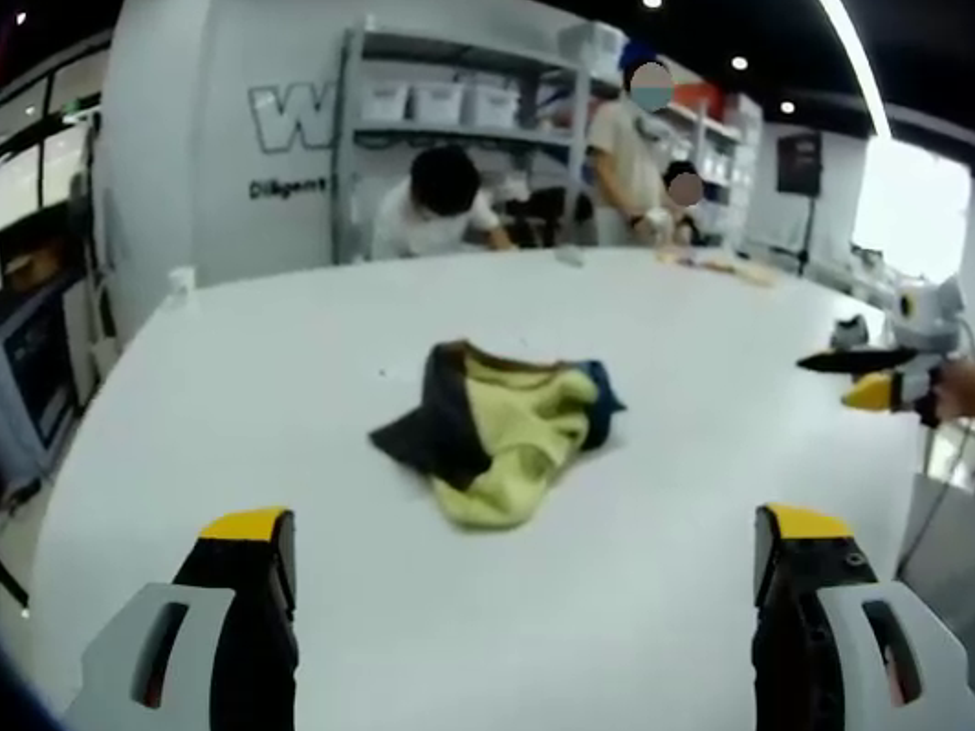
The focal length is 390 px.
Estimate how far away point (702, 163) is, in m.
3.40
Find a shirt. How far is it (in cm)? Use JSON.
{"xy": [616, 134], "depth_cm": 157.9}
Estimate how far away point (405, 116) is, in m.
1.92
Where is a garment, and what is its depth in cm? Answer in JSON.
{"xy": [499, 424], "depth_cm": 36.6}
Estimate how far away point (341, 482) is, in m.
0.32
